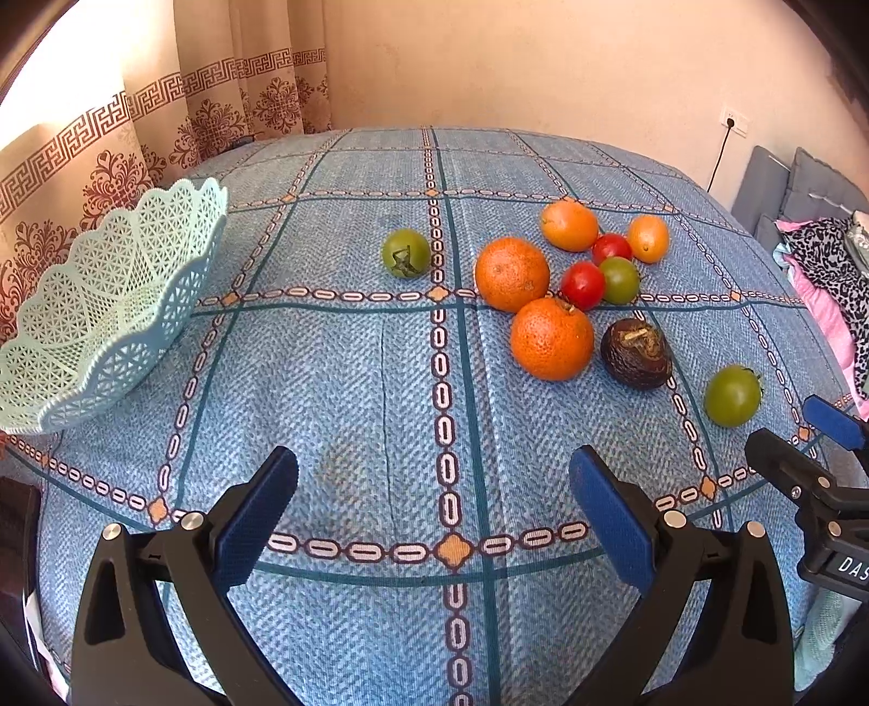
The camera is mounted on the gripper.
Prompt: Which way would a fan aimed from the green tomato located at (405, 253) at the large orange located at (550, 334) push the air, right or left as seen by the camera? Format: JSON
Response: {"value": "right"}

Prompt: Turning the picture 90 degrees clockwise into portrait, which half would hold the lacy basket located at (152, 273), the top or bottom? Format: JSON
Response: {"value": "top"}

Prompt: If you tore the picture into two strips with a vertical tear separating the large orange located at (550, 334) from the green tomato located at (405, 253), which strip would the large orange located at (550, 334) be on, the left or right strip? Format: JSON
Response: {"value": "right"}

